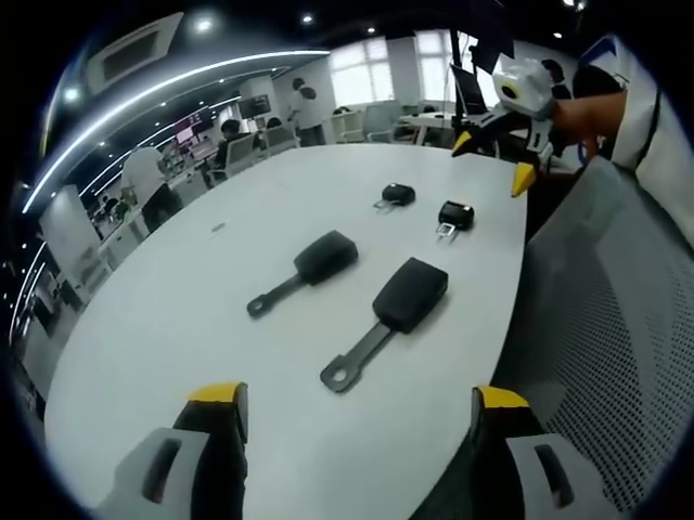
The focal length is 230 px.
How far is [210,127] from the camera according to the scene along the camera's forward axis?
130.85 inches

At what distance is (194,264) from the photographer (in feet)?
1.132

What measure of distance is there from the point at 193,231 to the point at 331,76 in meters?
4.229

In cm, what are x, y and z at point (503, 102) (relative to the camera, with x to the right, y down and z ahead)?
(22.1, -25.7, 21.8)

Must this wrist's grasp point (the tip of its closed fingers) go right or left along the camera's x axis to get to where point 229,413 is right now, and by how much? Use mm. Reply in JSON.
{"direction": "left", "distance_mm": 53}

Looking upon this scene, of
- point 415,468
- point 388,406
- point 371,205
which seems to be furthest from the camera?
point 371,205

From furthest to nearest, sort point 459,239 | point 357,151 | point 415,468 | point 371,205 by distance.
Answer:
point 357,151, point 371,205, point 459,239, point 415,468

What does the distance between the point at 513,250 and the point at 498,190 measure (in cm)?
22.5

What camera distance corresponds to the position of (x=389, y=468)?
124 millimetres

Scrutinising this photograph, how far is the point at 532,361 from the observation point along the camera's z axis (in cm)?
17.4

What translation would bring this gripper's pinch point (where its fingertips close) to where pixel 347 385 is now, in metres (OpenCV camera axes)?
(-0.010, 0.035, 0.063)

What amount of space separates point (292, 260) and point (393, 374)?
208 mm

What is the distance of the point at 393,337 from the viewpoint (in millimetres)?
211

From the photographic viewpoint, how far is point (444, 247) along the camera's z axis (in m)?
0.296

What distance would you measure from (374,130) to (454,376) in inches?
108.47

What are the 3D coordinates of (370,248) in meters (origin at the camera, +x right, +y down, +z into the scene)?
(0.020, -0.035, 0.313)

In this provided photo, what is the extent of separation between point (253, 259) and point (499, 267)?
349 millimetres

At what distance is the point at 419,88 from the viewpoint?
2676 millimetres

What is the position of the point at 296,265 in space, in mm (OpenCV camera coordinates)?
(-73, -10, 278)

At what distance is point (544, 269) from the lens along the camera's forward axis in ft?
0.740

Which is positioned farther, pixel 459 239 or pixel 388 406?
pixel 459 239

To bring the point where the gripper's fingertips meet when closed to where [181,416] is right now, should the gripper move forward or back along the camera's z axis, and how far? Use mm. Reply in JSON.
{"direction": "back", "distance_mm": 57}

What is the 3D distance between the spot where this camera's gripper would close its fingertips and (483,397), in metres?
0.064

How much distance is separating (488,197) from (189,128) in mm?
5295

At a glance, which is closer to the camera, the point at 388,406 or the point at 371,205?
the point at 388,406

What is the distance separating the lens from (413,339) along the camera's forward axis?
20.6 centimetres
